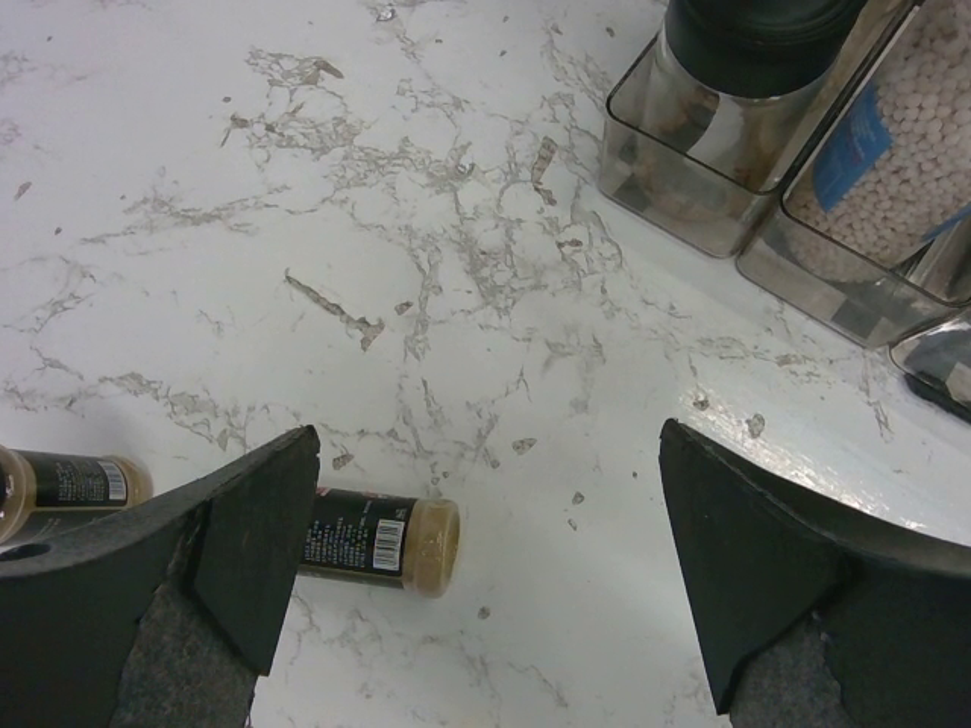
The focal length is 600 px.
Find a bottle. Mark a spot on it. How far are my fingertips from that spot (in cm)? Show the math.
Where the fingertips would meet: at (487, 440), depth ≈ 14.9 cm
Bottle: at (366, 537), depth ≈ 23.3 cm
Forward = object depth - fingertip depth = 23.3 - 14.9 = 8.4 cm
Right of the fingertips ≈ -4.8 cm
Down from the fingertips ≈ 4.9 cm
Straight-line distance = √(forward² + right² + down²) = √(8.4² + (-4.8)² + 4.9²) = 10.8 cm
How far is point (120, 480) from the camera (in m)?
0.268
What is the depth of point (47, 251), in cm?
32.3
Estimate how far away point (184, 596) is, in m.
0.085
